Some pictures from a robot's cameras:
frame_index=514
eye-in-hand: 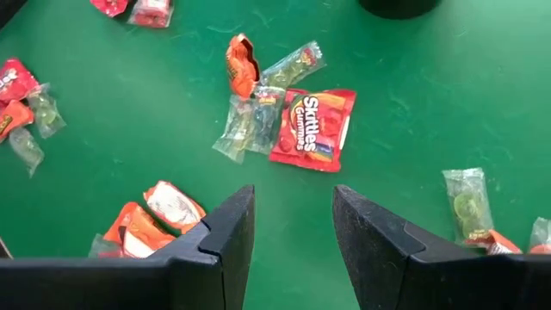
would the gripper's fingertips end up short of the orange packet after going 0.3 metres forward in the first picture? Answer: No.
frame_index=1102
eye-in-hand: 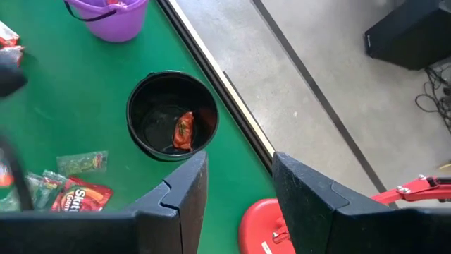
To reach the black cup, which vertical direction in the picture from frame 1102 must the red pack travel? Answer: up
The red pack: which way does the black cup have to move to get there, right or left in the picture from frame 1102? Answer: left
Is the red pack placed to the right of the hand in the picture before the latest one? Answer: Yes.
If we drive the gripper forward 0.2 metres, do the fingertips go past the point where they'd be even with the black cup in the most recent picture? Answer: No.
